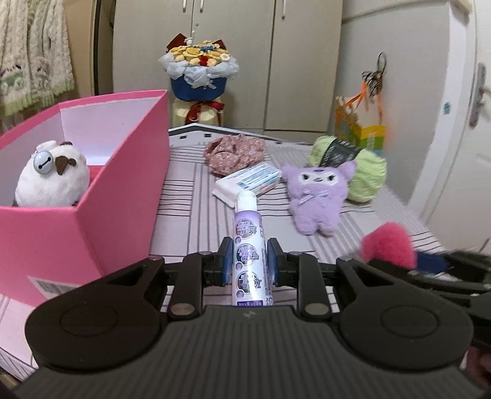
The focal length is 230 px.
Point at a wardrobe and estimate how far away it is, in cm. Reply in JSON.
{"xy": [284, 44], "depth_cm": 88.5}
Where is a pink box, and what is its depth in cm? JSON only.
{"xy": [69, 247], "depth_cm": 8.0}
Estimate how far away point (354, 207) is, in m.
0.301
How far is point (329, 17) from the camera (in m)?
0.830
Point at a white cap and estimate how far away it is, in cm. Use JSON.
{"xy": [246, 201], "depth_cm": 17.7}
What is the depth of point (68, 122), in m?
0.292
